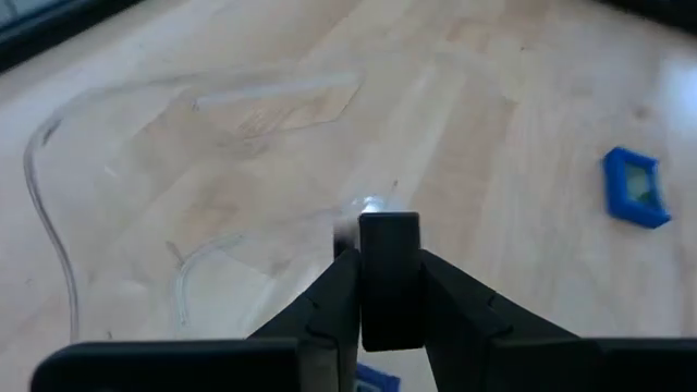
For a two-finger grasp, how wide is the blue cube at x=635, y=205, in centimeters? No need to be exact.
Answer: 4 cm
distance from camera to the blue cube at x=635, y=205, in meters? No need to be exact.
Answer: 0.25 m
